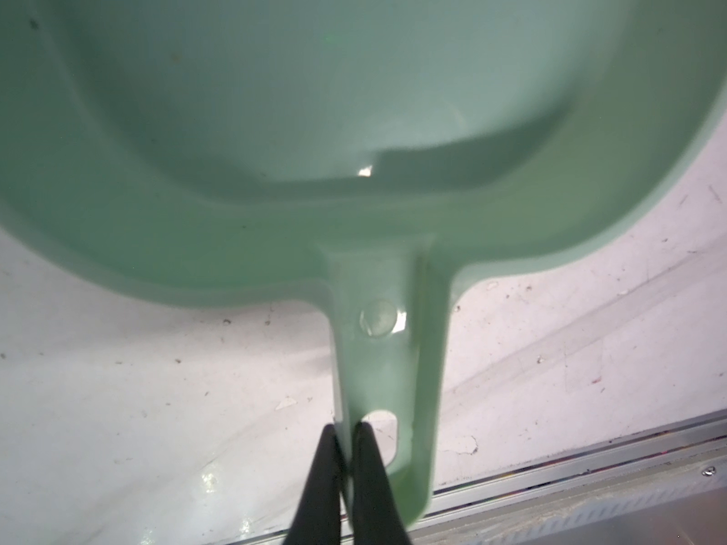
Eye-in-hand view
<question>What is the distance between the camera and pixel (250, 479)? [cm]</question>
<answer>around 15.0 cm</answer>
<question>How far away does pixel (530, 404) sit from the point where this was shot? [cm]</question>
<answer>around 16.4 cm</answer>
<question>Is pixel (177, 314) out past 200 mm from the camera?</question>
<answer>no</answer>
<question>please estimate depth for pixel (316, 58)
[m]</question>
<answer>around 0.067 m</answer>
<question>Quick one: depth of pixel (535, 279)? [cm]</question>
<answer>around 11.9 cm</answer>
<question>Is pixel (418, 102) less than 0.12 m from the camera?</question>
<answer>yes</answer>
